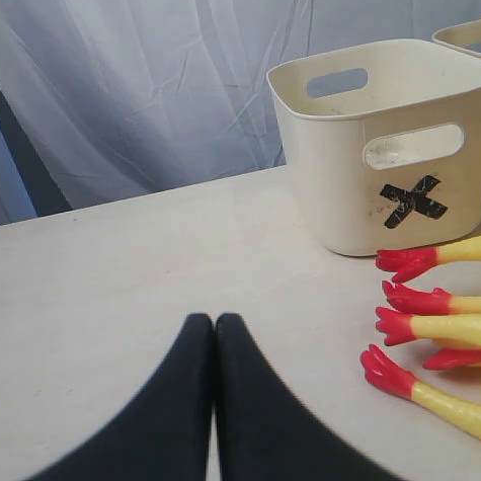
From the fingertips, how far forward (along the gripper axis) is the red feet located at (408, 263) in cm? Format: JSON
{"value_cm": 19.7}
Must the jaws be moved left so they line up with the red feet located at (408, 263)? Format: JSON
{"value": false}
